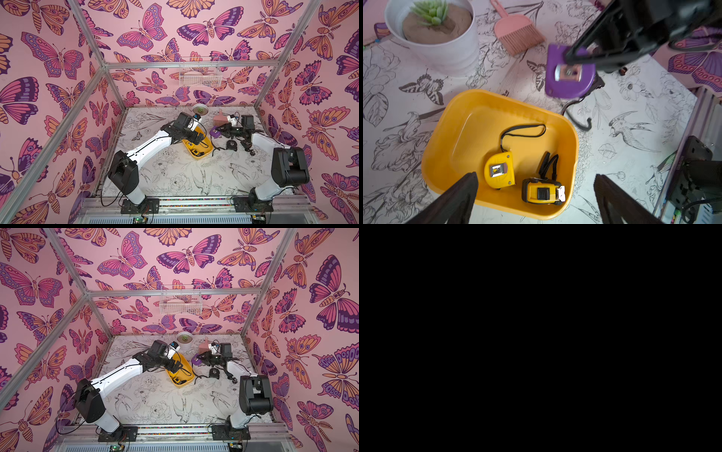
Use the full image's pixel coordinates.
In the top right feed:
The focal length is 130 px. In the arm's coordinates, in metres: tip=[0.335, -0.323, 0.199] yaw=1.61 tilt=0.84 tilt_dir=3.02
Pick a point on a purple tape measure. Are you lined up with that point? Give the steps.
Purple tape measure: at (569, 88)
Going straight down, the gripper lands at: (522, 167)
Gap right in the image ≈ 0.049 m
Gap up in the image ≈ 0.097 m
Image right, in the arm's axes = (cos(yaw), sin(yaw)) = (cos(1.61), sin(1.61)) = (-0.039, 0.999)
Image up, in the arm's axes = (-sin(yaw), cos(yaw)) = (-0.999, -0.039)
Move = gap right × image right + gap up × image up = 0.049 × (-0.039, 0.999) + 0.097 × (-0.999, -0.039) = (-0.099, 0.045) m
New position = tip + move = (0.335, -0.323) + (-0.099, 0.045) = (0.236, -0.278) m
Distance to move = √((-0.099)² + 0.045²) = 0.109 m
Lined up (within 0.02 m)? 0.109 ≥ 0.02, so no
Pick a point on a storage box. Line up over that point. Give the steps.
Storage box: at (455, 119)
Going straight down, the gripper lands at: (522, 167)
Gap right in the image ≈ -0.132 m
Gap up in the image ≈ 0.082 m
Image right, in the arm's axes = (cos(yaw), sin(yaw)) = (cos(1.61), sin(1.61)) = (-0.039, 0.999)
Image up, in the arm's axes = (-sin(yaw), cos(yaw)) = (-0.999, -0.039)
Move = gap right × image right + gap up × image up = -0.132 × (-0.039, 0.999) + 0.082 × (-0.999, -0.039) = (-0.077, -0.135) m
New position = tip + move = (0.335, -0.323) + (-0.077, -0.135) = (0.258, -0.458) m
Distance to move = √((-0.077)² + (-0.135)²) = 0.155 m
Lined up already (within 0.02 m)? 0.155 ≥ 0.02, so no
